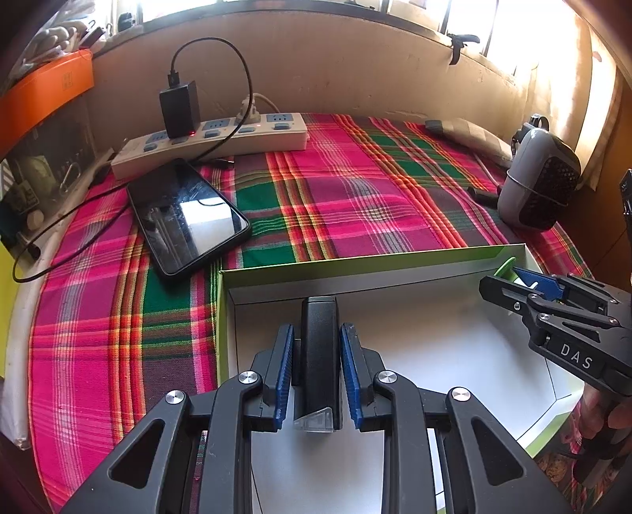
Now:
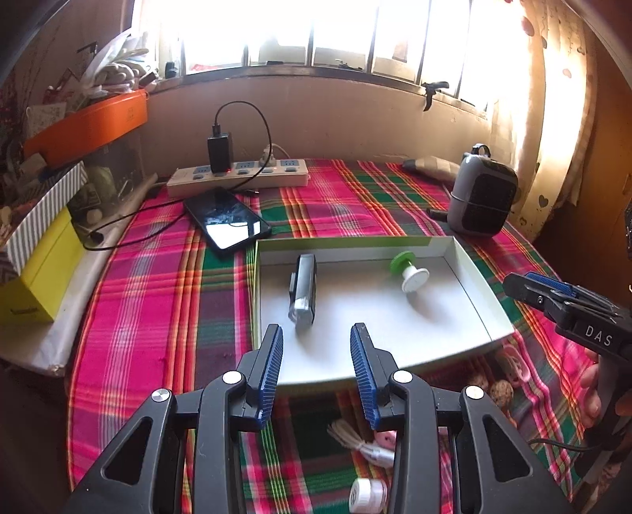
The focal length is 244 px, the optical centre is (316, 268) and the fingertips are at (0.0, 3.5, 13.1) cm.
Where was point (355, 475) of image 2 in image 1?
out of view
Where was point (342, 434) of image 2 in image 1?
out of view
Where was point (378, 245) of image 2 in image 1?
[437, 263]
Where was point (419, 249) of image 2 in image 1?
[486, 262]
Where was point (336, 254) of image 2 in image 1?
[367, 281]
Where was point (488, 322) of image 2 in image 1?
[556, 381]
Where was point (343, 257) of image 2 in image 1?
[378, 286]
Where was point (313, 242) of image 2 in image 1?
[325, 267]
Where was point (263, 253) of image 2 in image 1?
[234, 289]
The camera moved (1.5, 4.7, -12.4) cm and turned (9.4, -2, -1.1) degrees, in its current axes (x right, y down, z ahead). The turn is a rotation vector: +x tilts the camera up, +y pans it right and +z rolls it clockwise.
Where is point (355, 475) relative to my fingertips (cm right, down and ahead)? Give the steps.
In image 1: out of view, so can't triangulate
Depth ≈ 12.5 cm
Right of the camera ≈ 2.8 cm
Down from the camera ≈ 14.7 cm
Offset = (right, down, depth) - fingertips = (2.8, 14.7, 12.5) - (0.0, 3.5, 13.1) = (2.8, 11.2, -0.6) cm
Between the fingers? no
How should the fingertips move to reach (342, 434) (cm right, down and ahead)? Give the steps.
In image 1: out of view, so can't triangulate
Depth ≈ 14.3 cm
Right of the camera ≈ 1.8 cm
Down from the camera ≈ 11.8 cm
Offset = (right, down, depth) - fingertips = (1.8, 11.8, 14.3) - (0.0, 3.5, 13.1) = (1.8, 8.3, 1.2) cm
Between the fingers? no
